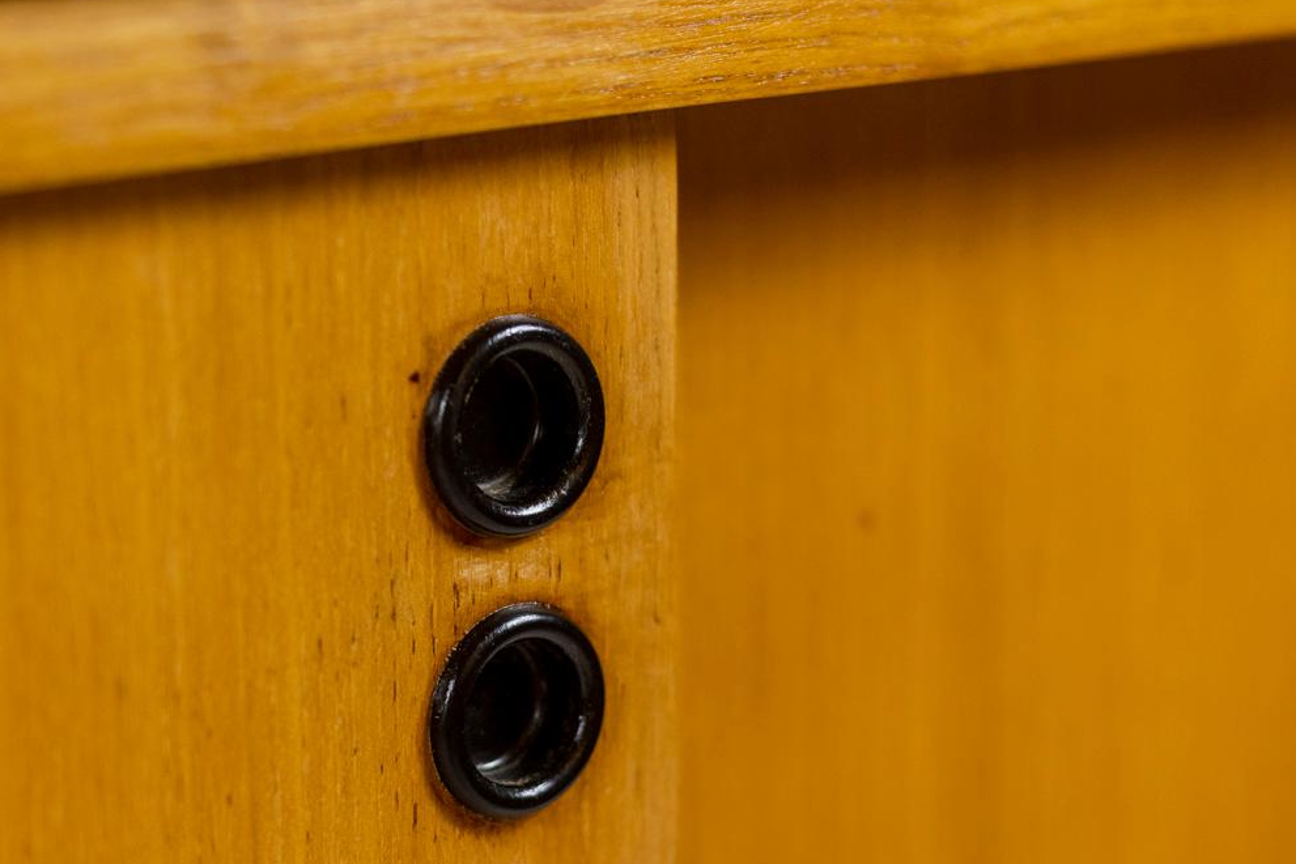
Does the black metal grommet at x=513, y=426 or point x=1052, y=543 sit farther from the camera? Point x=1052, y=543 is further.
I'm trying to figure out if point x=853, y=817 or point x=903, y=1 is closer to the camera. Which? Point x=903, y=1 is in front.
In this image, is point x=253, y=560 over 0.78 meters away from the camera? Write 1 for yes and 0 for no. 0
Point x=853, y=817 and the black metal grommet at x=513, y=426: distance in metres? Looks like 0.123 meters.
